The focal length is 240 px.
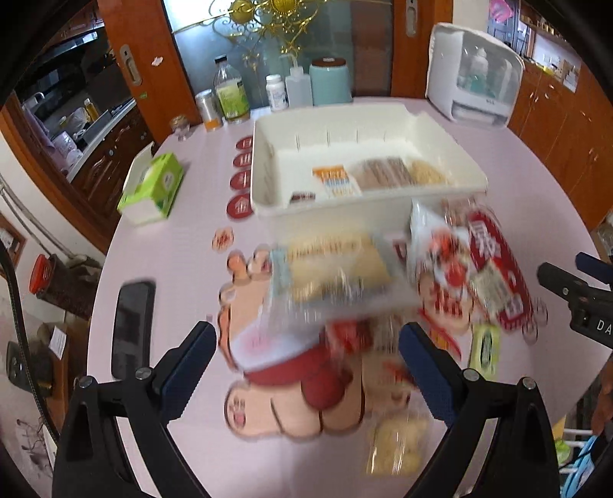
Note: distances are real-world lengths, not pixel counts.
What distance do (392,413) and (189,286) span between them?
297mm

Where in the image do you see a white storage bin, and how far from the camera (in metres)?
[368,199], 0.237 metres

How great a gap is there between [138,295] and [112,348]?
96 mm

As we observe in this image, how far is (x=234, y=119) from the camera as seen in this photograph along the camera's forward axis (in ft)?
1.685

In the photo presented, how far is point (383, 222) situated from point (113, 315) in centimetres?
43.3

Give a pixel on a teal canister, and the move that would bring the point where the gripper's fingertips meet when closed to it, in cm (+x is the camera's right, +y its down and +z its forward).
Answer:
(331,82), offset (6.5, -45.8, 31.6)

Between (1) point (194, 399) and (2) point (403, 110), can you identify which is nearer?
(1) point (194, 399)

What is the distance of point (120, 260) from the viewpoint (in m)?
0.338

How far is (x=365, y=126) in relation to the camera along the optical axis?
1.273ft

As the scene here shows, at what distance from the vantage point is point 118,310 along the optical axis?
276 mm

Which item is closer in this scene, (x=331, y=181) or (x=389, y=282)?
(x=389, y=282)

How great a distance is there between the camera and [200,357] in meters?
0.089

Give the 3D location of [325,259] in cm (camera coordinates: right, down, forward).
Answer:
(2.2, 0.0, 24.9)

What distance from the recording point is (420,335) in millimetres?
91

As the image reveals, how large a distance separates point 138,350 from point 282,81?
26.87 inches

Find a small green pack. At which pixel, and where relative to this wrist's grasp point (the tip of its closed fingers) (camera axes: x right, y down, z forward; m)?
(485, 347), offset (0.207, 0.066, 0.068)

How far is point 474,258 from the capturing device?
0.900ft

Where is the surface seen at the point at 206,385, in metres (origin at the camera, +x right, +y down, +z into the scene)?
(-0.114, 0.146, 0.229)

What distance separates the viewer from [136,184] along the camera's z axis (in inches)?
12.91

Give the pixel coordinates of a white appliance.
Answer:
(475, 81)

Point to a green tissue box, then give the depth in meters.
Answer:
(153, 188), 0.329 meters

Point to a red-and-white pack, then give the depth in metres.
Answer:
(444, 276), 0.242 metres

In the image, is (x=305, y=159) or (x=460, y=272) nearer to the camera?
(x=460, y=272)
